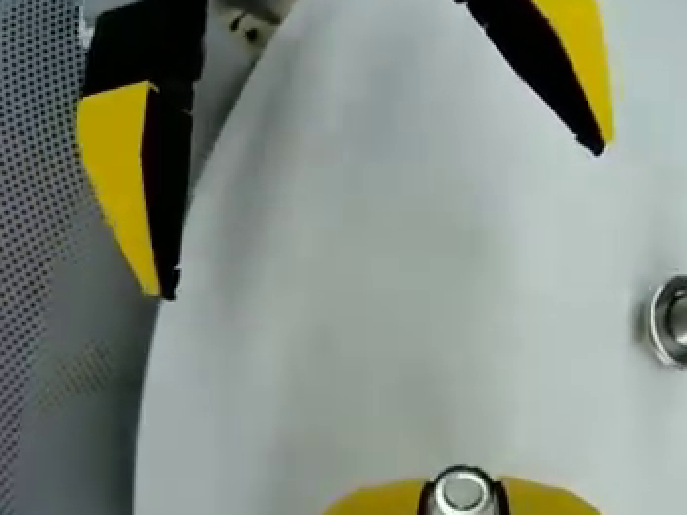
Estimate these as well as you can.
I need to know: is the point at (152, 367) over 40 cm from the camera? Reply YES or NO.
=> NO
Now find how far the point at (573, 36) is from the point at (652, 148).
=> 11.8 cm
Is the point at (401, 103) further away from the camera than the point at (573, 36)? Reply YES or NO.
=> YES
